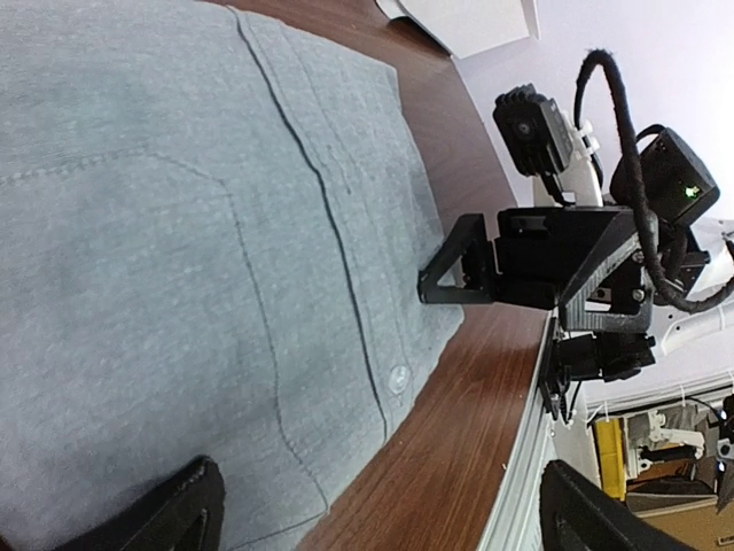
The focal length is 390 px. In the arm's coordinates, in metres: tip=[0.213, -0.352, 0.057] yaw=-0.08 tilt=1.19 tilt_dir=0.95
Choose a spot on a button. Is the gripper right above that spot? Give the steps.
Button: at (398, 375)
Going straight down, the gripper lands at: (275, 480)
Error right in the picture ≈ 0.075 m
Error up in the picture ≈ 0.055 m
Picture right, in the arm's axes = (cos(yaw), sin(yaw)) = (cos(-0.08), sin(-0.08)) = (0.997, -0.080)
Picture up, in the arm's axes = (-sin(yaw), cos(yaw)) = (0.080, 0.997)
Move = error right · picture right + error up · picture up = 0.075 · (0.997, -0.080) + 0.055 · (0.080, 0.997) = (0.079, 0.049) m
Goal = tip + move = (0.213, -0.352) + (0.079, 0.049) = (0.292, -0.303) m
Length of the move = √(0.079² + 0.049²) = 0.093 m
Lined up (within 0.02 m)? 0.093 ≥ 0.02, so no
